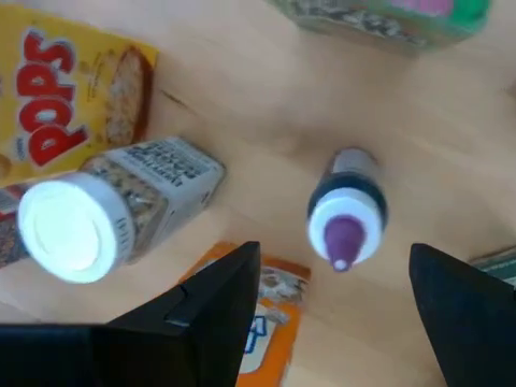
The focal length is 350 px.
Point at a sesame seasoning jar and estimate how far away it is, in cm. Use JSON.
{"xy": [99, 214], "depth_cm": 13.3}
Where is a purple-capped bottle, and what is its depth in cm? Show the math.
Position in the image: (347, 204)
Edge pixels: (309, 209), (386, 209)
Span in pixels = 386 − 309 = 77 px
Physical span ≈ 3.1 cm
Depth = focal length × physical span / span in pixels = 350 × 3.1 / 77 = 14.1 cm
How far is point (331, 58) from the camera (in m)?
0.203
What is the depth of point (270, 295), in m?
0.209
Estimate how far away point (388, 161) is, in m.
0.215
